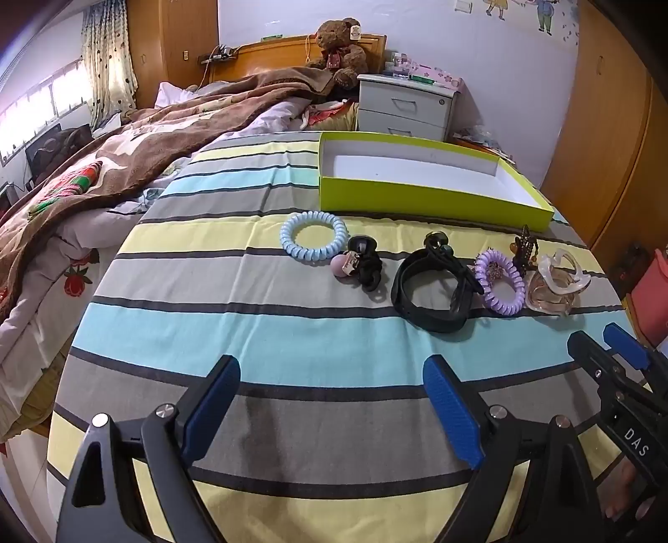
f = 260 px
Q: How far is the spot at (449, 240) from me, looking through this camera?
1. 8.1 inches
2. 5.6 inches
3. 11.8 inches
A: 1.
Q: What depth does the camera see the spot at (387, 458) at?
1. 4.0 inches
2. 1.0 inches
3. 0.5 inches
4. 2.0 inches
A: 1.
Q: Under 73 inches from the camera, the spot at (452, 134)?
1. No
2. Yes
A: 2.
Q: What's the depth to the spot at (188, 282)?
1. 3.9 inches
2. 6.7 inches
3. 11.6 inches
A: 2.
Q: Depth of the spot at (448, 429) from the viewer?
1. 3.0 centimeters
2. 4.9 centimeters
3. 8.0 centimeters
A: 3.
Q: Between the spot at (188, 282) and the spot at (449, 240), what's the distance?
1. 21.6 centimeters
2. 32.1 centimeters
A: 1.
